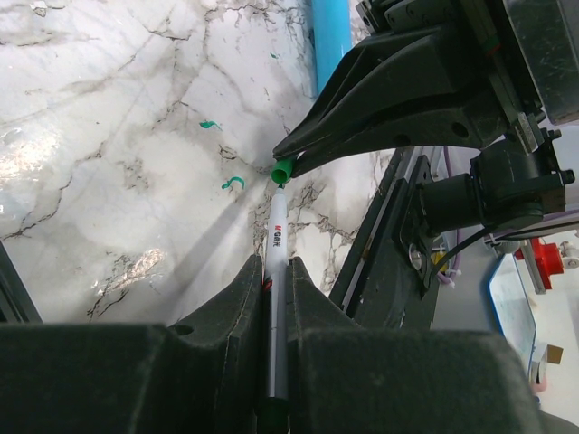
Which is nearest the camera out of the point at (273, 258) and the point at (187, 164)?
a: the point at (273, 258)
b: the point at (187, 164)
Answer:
a: the point at (273, 258)
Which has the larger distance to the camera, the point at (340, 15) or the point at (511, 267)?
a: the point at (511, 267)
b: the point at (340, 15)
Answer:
a: the point at (511, 267)
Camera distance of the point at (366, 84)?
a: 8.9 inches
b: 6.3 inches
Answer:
b: 6.3 inches
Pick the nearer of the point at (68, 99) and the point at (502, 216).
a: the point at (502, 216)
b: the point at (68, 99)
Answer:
b: the point at (68, 99)
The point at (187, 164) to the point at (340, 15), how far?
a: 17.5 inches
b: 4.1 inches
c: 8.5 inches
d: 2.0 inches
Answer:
c: 8.5 inches
